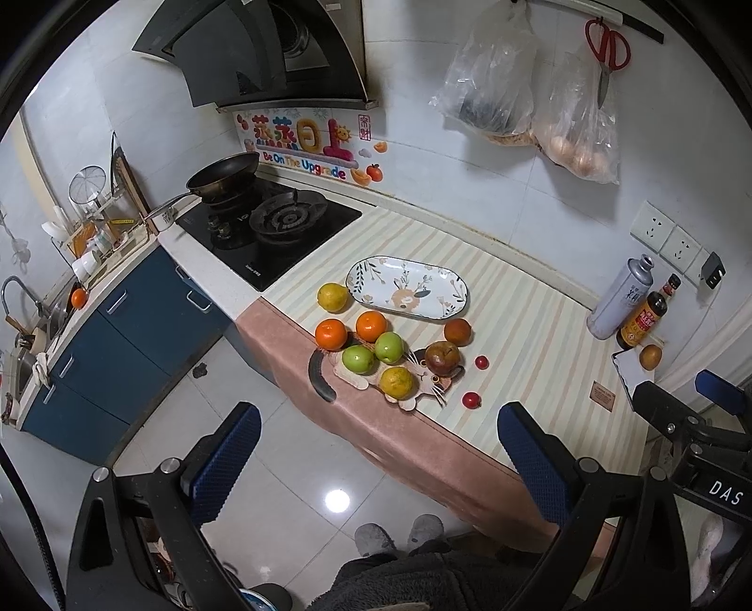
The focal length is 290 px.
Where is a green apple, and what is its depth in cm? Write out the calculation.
Location: (356, 357)
Edge pixels: (342, 359), (373, 359)
Apparent size = 373 - 342 = 31 px
Actual size: about 5.7 cm
Distance = focal length * actual size / apparent size = 290 * 5.7 / 31 = 53.3 cm
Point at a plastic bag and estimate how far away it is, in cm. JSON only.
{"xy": [487, 92], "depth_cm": 36.1}
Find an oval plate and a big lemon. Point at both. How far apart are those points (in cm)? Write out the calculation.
Oval plate: pixel (426, 291), depth: about 65.7 cm
Big lemon: pixel (332, 295), depth: about 59.7 cm
Gap in the image plane: about 20.7 cm
Depth gap = 65.7 - 59.7 = 6.0 cm
Total distance = sqrt(gap in the image plane^2 + depth gap^2) = sqrt(20.7^2 + 6.0^2) = 21.6 cm
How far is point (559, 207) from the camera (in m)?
0.527
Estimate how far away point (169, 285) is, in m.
1.065
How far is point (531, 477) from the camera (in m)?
0.080
